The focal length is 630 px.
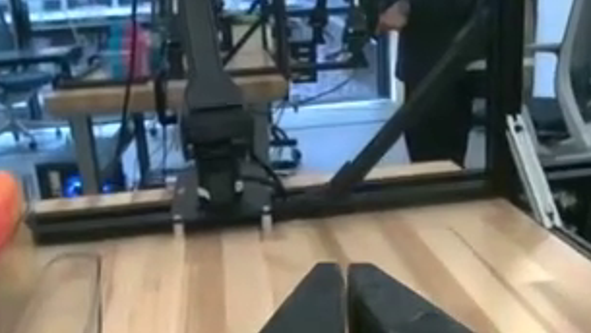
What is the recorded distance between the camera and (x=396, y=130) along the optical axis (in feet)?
2.536

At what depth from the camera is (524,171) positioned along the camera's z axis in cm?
75.4

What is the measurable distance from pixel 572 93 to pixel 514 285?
6.244 feet

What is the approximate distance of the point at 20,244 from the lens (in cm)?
59.3

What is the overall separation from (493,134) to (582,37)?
169.3 centimetres

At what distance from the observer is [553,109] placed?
245.7 centimetres

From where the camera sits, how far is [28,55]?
431.1cm

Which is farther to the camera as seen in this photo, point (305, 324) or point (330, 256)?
point (330, 256)

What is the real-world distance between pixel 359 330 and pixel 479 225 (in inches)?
26.47

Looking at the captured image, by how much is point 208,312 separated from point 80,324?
0.117 metres

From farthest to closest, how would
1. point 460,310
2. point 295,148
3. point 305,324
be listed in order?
point 295,148
point 460,310
point 305,324

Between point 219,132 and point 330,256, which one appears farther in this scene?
point 219,132

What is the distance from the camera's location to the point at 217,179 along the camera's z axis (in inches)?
30.36

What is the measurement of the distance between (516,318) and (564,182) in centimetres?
34.7

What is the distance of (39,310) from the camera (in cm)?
59.6

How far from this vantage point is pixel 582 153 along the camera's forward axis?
0.874 m

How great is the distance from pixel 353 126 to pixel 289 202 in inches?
137.68

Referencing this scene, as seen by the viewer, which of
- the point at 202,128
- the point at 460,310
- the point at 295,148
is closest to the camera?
the point at 460,310

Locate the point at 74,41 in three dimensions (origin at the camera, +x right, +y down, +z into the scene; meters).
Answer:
(-1.612, -0.911, 4.588)

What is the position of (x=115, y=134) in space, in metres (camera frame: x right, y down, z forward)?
(-0.813, -0.143, 2.835)

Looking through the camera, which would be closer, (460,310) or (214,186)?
(460,310)

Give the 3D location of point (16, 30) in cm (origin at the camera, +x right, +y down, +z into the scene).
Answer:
(-201.0, -98.3, 452.0)

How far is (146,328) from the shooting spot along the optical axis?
0.550 meters
